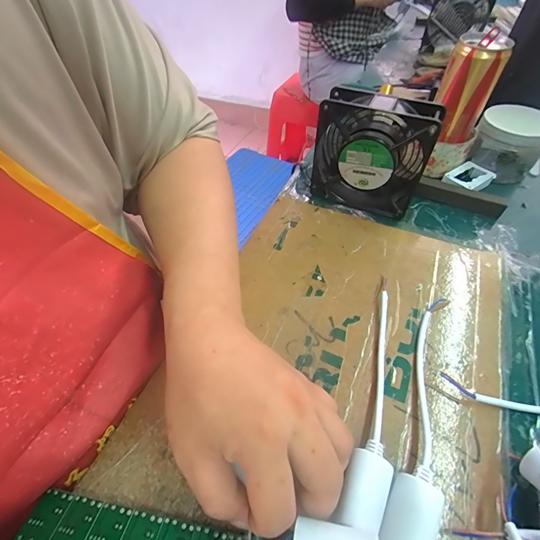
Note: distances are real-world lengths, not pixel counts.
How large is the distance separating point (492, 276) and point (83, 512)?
390 millimetres

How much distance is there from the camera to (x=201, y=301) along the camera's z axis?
0.685ft

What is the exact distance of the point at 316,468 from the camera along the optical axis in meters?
0.168

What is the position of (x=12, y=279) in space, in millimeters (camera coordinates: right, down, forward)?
(-142, 5, 172)

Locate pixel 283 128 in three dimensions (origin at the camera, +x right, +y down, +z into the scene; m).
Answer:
(0.060, -0.645, 1.422)

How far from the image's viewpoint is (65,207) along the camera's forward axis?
0.186m

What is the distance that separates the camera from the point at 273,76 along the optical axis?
178.4 centimetres

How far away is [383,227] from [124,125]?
0.927 feet

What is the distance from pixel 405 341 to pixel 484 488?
0.109 meters

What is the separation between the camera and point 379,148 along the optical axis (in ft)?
1.061

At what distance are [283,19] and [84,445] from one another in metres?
1.946

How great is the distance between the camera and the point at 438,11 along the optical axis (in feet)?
2.174

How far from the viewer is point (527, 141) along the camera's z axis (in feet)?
1.197

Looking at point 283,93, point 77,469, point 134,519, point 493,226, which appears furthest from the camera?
point 283,93

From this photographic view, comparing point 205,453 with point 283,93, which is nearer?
point 205,453

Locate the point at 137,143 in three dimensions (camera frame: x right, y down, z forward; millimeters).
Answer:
(-110, -106, 259)

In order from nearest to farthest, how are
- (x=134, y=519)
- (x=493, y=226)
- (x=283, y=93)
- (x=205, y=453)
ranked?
(x=205, y=453), (x=134, y=519), (x=493, y=226), (x=283, y=93)

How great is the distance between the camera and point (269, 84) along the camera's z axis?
1.833 m

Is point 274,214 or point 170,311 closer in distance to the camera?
point 170,311

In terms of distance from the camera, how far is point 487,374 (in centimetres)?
25.3

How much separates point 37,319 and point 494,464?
1.021 feet

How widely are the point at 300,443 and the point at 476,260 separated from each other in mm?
274
